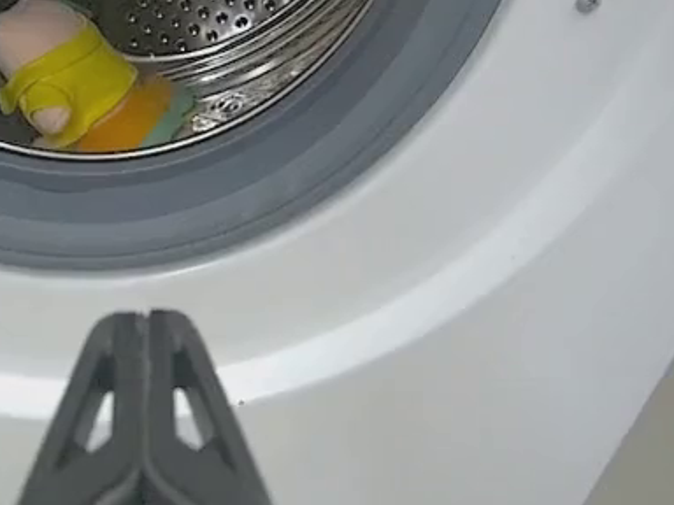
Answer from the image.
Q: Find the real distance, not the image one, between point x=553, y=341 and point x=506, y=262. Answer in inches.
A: Roughly 2.1 in.
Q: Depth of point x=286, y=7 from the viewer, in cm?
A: Roughly 73.1 cm.
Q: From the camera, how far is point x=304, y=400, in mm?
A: Roughly 437 mm.
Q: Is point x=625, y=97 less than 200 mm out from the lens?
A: No.
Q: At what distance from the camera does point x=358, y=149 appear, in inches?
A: Roughly 15.0 in.
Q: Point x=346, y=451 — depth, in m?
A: Roughly 0.465 m.
